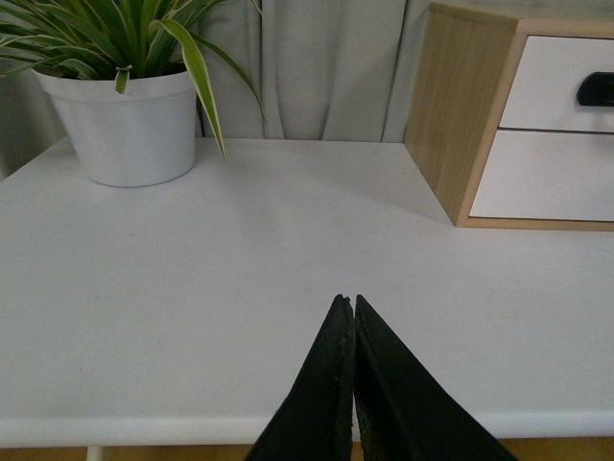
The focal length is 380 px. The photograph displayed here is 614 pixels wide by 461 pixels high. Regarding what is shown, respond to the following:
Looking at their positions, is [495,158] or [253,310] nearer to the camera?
[253,310]

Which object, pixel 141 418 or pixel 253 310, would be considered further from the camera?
pixel 253 310

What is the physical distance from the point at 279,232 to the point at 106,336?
19.3 cm

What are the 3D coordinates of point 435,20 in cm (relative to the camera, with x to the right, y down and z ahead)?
(17.0, -28.5, 50.3)

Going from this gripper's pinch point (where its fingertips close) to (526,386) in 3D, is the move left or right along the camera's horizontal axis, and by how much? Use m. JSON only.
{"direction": "right", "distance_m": 0.140}

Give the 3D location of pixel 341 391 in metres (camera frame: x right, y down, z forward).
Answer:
(0.006, 0.027, 0.066)

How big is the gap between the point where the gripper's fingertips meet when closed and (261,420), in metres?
0.167

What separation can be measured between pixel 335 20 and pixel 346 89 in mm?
96

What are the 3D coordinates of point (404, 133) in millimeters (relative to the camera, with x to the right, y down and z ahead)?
(164, -173, 641)

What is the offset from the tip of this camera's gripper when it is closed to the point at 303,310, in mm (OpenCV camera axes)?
(-13, 43, 213)

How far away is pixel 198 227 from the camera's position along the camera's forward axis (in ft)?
1.371

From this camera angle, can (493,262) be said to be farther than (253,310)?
Yes

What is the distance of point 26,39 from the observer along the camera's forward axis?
1.270 ft

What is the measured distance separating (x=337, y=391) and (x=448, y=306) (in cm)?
28.5

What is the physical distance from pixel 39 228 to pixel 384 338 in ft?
1.464

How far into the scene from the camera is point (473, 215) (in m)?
0.421

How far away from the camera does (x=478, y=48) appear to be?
379 millimetres

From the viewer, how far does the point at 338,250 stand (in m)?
0.391

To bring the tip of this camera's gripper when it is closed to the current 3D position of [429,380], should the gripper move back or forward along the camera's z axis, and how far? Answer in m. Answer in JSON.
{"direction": "back", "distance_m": 0.033}

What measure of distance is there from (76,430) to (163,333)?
0.080 meters

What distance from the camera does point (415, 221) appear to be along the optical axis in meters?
0.442

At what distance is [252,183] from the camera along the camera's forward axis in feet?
1.676

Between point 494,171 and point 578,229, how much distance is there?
0.138 meters

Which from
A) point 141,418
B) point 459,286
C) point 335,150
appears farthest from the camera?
point 335,150

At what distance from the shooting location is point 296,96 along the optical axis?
597mm

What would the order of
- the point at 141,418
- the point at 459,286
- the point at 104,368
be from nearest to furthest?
the point at 141,418, the point at 104,368, the point at 459,286

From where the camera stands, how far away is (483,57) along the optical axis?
369 mm
